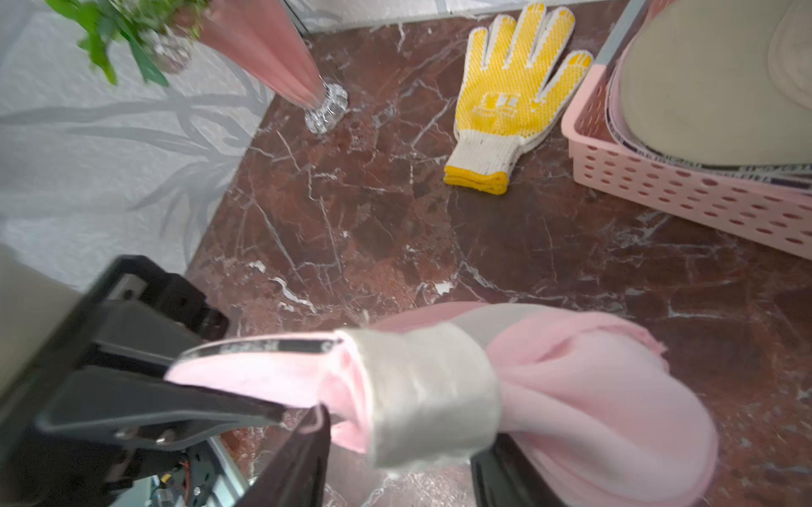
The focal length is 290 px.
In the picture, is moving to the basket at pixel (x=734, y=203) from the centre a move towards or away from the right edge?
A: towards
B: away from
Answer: A
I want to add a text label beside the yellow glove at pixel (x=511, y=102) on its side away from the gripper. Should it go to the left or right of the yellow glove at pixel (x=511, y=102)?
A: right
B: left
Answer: A
